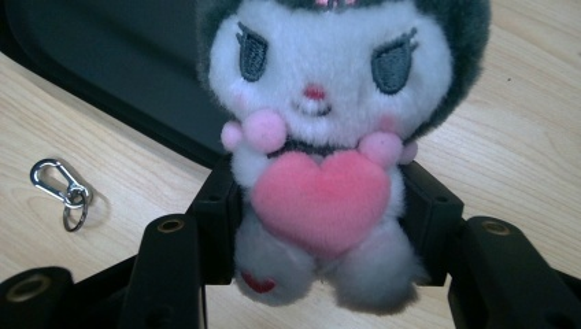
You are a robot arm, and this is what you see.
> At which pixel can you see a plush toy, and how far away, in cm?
(322, 137), 7.0 cm
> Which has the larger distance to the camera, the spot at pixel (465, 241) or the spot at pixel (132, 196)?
The spot at pixel (132, 196)
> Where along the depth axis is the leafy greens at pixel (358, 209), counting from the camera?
No leafy greens in this image
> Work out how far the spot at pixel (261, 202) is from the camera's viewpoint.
7.3 cm
